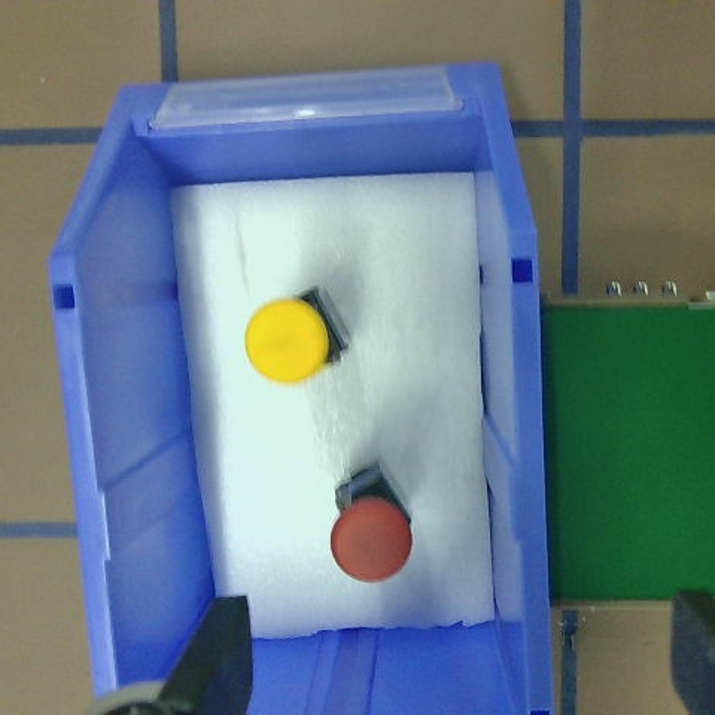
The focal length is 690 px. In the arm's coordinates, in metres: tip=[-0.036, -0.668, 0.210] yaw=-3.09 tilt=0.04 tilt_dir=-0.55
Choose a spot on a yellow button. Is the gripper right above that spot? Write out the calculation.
Yellow button: pixel (286, 335)
Where the gripper would land: (437, 438)
Error right in the picture ≈ -0.072 m
Error up in the picture ≈ 0.055 m
Picture right, in the arm's axes = (cos(yaw), sin(yaw)) = (cos(-3.09), sin(-3.09)) = (-0.999, -0.052)
Picture up, in the arm's axes = (-sin(yaw), cos(yaw)) = (0.052, -0.999)
Move = error right × picture right + error up × picture up = -0.072 × (-0.999, -0.052) + 0.055 × (0.052, -0.999) = (0.075, -0.051) m
Goal = tip + move = (-0.036, -0.668) + (0.075, -0.051) = (0.039, -0.719) m
Distance to move = √(0.075² + (-0.051)²) = 0.091 m
Lined up (within 0.02 m)? 0.091 ≥ 0.02, so no
